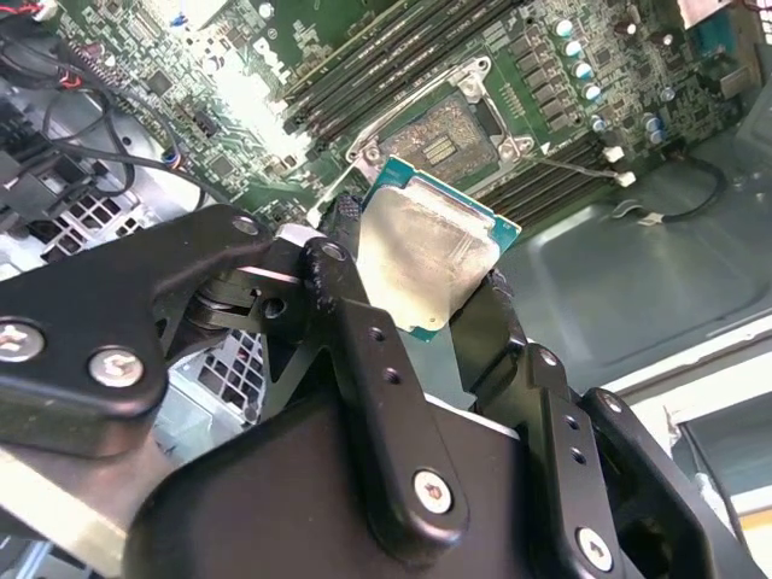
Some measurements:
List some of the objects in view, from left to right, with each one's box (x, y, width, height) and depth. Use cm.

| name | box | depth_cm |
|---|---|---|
| black cable | [4, 147, 54, 40] | 24.9 |
| black cable | [52, 176, 41, 35] | 25.3 |
| green motherboard | [53, 0, 697, 227] | 28.8 |
| black cable | [96, 103, 40, 95] | 30.0 |
| black RAM slot | [293, 0, 187, 123] | 27.6 |
| black RAM slot | [306, 0, 185, 131] | 26.3 |
| black RAM slot | [312, 0, 210, 151] | 27.1 |
| metal CPU socket | [379, 92, 119, 91] | 29.7 |
| black RAM slot | [491, 171, 94, 44] | 31.0 |
| black RAM slot | [505, 174, 98, 47] | 31.9 |
| black RAM slot | [519, 180, 84, 48] | 31.1 |
| black cable | [662, 156, 67, 67] | 26.5 |

